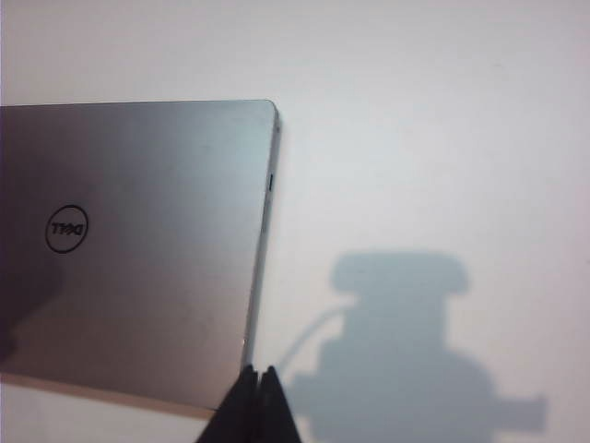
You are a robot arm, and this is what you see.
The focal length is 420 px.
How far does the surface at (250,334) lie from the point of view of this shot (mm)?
301 mm
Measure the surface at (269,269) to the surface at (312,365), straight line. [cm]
7.4 cm
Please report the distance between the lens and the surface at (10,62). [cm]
43.5 cm
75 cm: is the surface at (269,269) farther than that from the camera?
No
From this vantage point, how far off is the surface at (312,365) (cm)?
28.6 cm
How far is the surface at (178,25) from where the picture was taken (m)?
0.397 m
